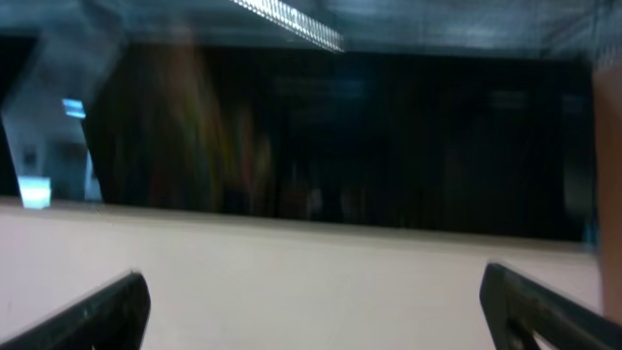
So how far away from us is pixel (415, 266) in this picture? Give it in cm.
~66.3 centimetres.
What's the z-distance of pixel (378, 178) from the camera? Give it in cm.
~68.7 centimetres.
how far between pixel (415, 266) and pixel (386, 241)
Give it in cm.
~7.5 centimetres.
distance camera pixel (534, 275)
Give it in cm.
~65.1 centimetres.
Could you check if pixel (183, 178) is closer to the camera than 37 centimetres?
No.
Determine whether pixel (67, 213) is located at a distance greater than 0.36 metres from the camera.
Yes.
